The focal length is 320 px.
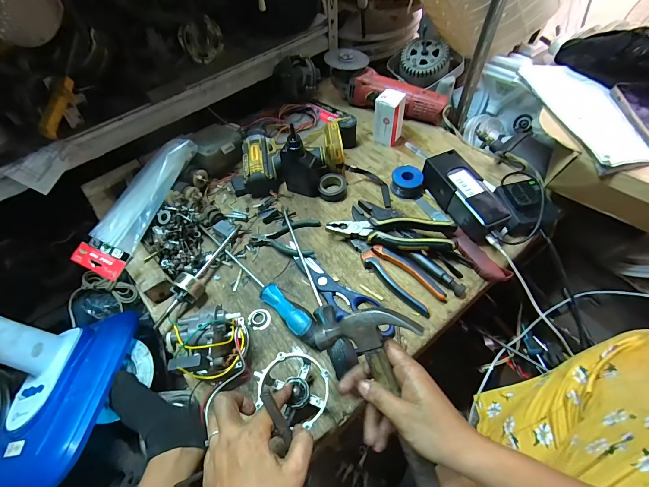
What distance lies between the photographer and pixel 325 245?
53.0 cm

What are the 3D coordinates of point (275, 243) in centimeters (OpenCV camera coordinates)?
(-8.0, 0.0, 52.3)

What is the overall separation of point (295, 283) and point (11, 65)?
0.62 m

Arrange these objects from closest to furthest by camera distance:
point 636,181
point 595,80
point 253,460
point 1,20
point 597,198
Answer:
point 253,460, point 1,20, point 636,181, point 597,198, point 595,80

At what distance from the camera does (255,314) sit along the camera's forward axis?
46.6 cm

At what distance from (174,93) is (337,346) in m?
0.57

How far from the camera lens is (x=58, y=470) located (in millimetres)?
488

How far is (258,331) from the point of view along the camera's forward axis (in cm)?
45.5

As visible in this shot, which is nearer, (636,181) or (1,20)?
(1,20)

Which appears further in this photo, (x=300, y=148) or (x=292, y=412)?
(x=300, y=148)

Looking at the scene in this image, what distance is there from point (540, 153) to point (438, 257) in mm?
299

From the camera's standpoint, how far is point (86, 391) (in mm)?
562

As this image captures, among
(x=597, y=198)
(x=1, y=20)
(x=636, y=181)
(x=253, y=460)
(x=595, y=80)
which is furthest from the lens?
(x=595, y=80)

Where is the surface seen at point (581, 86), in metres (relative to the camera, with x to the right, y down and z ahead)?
(0.446, -0.273, 0.554)

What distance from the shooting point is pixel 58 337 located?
62.2cm

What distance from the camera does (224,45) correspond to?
70.9 centimetres

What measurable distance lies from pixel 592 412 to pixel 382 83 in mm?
653

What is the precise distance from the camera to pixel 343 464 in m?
0.63

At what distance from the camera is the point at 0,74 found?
0.55m

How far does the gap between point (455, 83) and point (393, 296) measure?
22.17 inches

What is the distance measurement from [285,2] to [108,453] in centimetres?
97.8

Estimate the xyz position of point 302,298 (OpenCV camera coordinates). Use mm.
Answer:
(-33, 82, 480)

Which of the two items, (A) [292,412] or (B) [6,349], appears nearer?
(A) [292,412]
